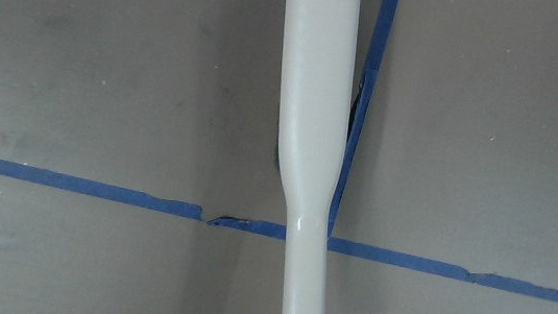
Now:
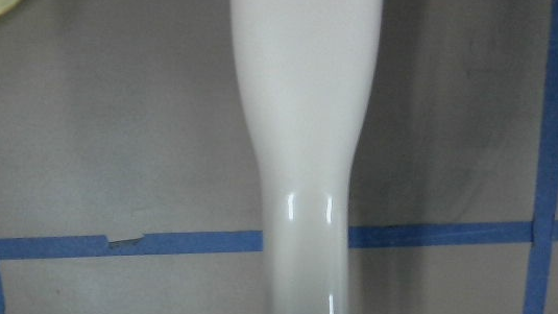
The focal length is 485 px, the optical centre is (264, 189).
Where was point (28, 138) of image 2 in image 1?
out of view
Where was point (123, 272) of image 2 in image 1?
out of view
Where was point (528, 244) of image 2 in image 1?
out of view
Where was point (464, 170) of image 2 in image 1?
out of view
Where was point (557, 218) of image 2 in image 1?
out of view
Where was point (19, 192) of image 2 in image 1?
out of view
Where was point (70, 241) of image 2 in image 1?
out of view
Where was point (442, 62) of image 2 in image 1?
out of view
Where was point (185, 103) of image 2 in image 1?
out of view
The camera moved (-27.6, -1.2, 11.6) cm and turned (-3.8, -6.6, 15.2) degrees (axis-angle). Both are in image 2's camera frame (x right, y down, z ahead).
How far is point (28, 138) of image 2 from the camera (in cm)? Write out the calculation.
In image 1: out of view, so can't triangulate
Depth ~ 19.8 cm
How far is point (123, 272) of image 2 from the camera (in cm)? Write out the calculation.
In image 1: out of view, so can't triangulate
Depth ~ 21.4 cm
